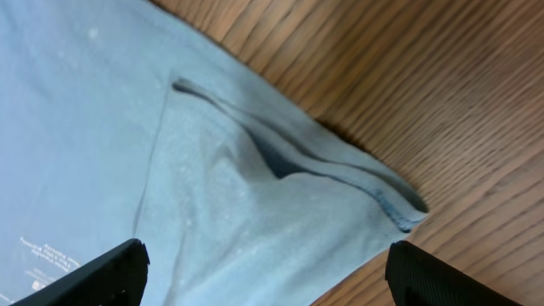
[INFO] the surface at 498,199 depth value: 0.16 m
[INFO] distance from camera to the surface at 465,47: 0.13 m
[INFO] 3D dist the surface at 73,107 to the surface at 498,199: 0.27 m
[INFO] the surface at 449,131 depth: 0.15 m
